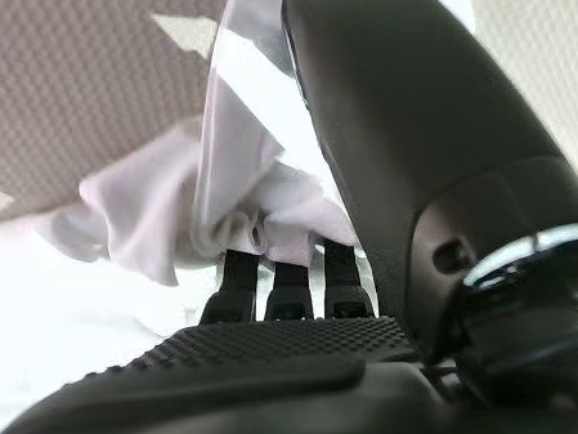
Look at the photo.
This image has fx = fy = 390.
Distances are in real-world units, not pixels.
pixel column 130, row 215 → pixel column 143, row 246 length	10 millimetres.
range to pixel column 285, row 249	134 millimetres.
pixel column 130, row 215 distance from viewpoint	125 millimetres.
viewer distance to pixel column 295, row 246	134 millimetres.
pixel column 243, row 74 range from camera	103 millimetres.
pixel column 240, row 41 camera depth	99 millimetres.
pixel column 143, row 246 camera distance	128 millimetres.
